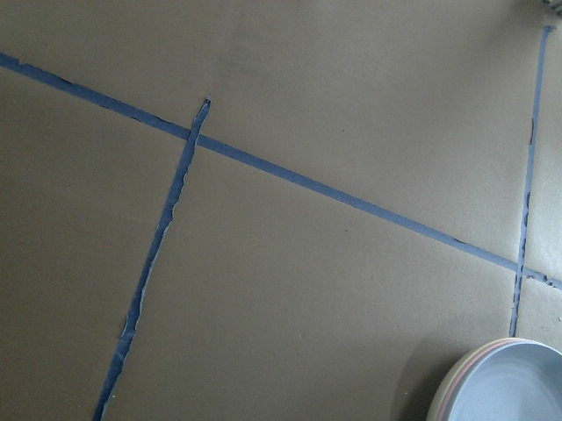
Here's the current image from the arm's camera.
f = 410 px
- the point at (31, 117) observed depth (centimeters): 30
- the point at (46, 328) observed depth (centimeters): 29
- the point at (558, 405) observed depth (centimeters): 45
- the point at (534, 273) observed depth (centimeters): 49
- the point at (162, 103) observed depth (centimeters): 34
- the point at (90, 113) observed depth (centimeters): 32
